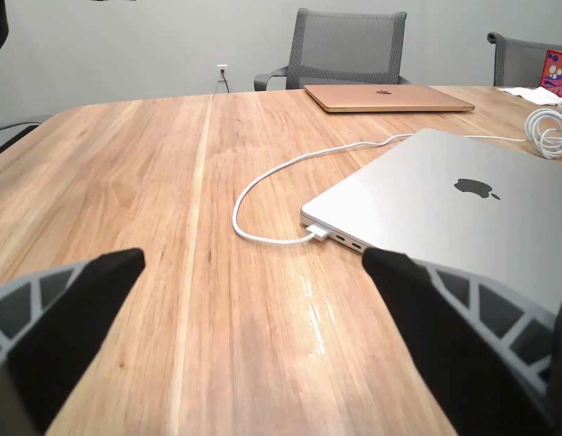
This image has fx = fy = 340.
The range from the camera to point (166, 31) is 2.02 m.
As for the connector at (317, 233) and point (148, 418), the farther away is the connector at (317, 233).
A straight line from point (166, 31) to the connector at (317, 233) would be 2.26 m long.
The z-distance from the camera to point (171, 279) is 0.25 m.
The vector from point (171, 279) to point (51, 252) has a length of 0.11 m.
